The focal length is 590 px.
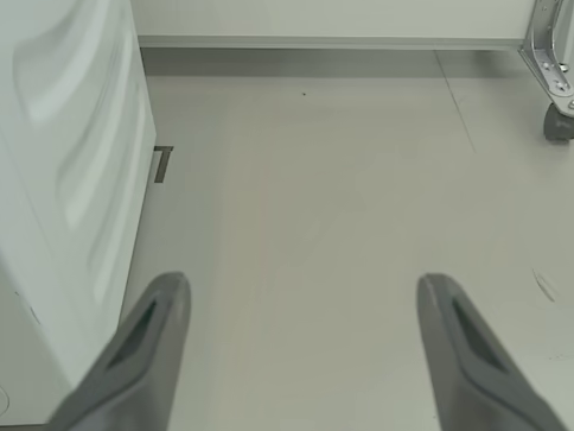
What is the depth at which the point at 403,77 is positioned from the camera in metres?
1.012

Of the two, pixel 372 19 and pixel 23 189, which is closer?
pixel 23 189

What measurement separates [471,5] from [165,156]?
1.608 feet

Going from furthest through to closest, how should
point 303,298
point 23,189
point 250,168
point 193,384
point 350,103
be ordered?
point 350,103 > point 250,168 > point 303,298 > point 193,384 > point 23,189

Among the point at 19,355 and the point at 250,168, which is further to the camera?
the point at 250,168

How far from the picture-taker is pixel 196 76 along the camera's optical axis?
1.038 m

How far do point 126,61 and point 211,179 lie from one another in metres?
0.187

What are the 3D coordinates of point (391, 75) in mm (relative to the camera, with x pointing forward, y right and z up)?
(1020, 171, 236)

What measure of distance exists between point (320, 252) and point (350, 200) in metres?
0.106

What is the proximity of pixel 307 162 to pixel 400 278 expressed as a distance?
254mm

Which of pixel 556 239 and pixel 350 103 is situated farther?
pixel 350 103

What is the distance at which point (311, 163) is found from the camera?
83.0 centimetres

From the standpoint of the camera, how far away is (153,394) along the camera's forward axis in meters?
0.082

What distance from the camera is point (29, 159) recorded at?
390 millimetres

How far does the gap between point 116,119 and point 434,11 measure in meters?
0.504

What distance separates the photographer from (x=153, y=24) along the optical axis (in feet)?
2.912

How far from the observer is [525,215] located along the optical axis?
729 millimetres

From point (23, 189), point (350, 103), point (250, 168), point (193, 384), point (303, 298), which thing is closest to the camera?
point (23, 189)

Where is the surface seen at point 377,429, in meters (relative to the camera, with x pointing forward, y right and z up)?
(0.508, 0.079, -0.192)

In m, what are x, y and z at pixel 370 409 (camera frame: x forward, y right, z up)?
(0.526, 0.075, -0.179)

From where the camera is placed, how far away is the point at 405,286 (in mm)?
641

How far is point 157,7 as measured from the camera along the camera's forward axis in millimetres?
871

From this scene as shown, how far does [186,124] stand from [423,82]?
0.397m
